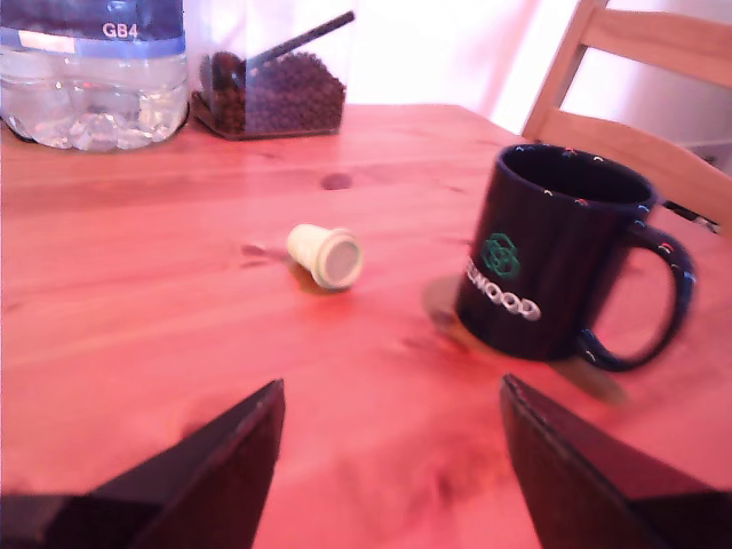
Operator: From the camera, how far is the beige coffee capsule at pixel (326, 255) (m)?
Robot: Its depth is about 0.294m.
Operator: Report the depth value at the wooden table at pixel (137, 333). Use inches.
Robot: Its depth is about 10.1in.
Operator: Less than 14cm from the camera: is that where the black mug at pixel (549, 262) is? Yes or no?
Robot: no
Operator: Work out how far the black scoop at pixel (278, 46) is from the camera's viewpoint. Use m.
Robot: Around 0.489m.
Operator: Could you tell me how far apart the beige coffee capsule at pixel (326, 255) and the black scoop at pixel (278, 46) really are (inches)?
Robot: My estimate is 11.3in.
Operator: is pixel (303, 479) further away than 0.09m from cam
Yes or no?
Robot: yes
